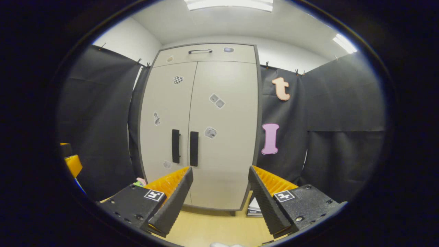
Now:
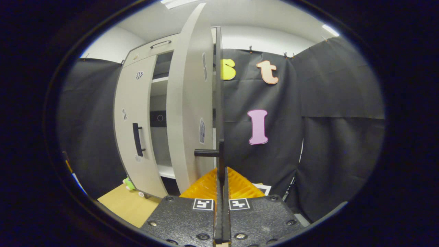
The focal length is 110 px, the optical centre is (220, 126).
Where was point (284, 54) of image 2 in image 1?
[296, 71]
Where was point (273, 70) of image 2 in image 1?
[285, 87]
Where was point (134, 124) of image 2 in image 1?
[174, 130]
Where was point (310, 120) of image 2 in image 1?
[315, 134]
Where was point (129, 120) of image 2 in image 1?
[163, 126]
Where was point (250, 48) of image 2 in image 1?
[267, 63]
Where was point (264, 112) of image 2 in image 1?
[277, 126]
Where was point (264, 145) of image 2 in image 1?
[273, 156]
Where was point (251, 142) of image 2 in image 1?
[263, 152]
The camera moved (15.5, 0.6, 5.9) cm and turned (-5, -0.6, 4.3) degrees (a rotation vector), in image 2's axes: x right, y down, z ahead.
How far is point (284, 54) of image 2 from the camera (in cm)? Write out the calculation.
Same point in image 1: (296, 71)
Lens distortion: too large to triangulate
Depth ≈ 77.9 cm
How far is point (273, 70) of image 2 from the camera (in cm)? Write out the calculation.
Same point in image 1: (285, 87)
Lens distortion: too large to triangulate
Depth ≈ 80.8 cm
